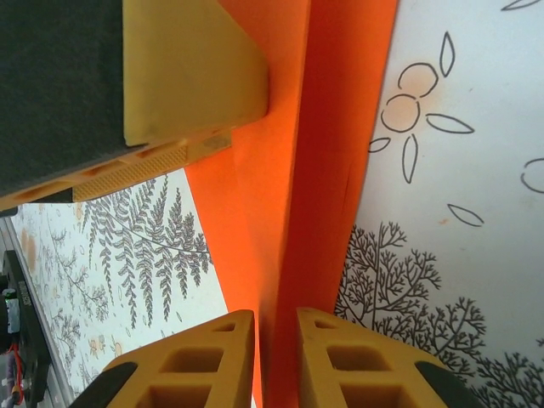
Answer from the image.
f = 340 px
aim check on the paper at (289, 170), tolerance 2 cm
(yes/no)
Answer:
no
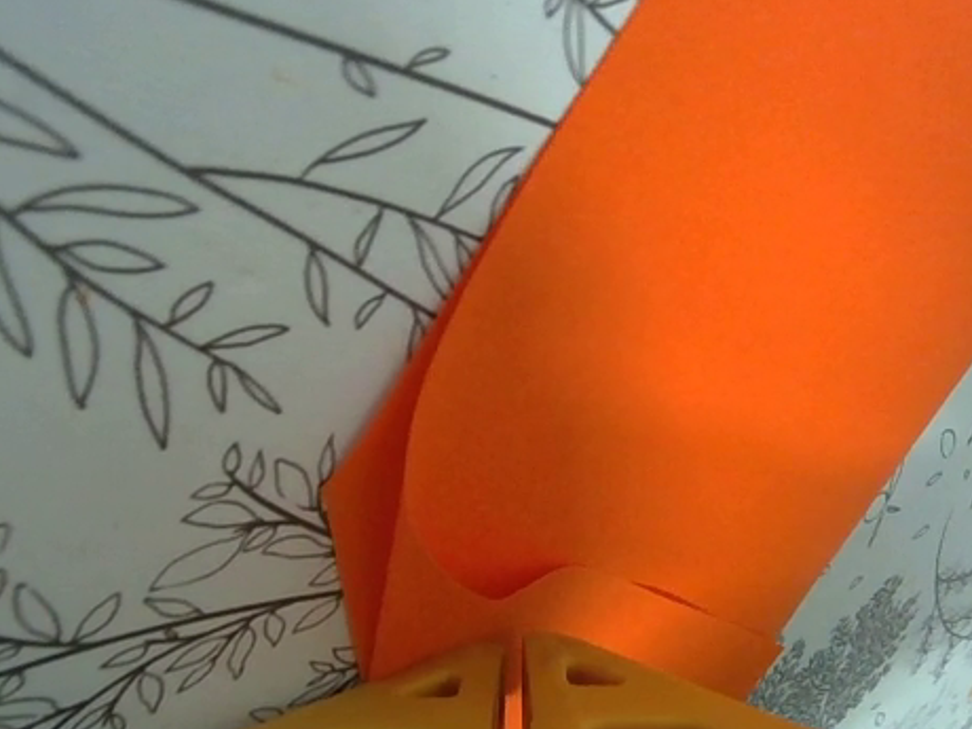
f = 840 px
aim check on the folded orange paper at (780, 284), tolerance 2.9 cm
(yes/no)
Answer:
no
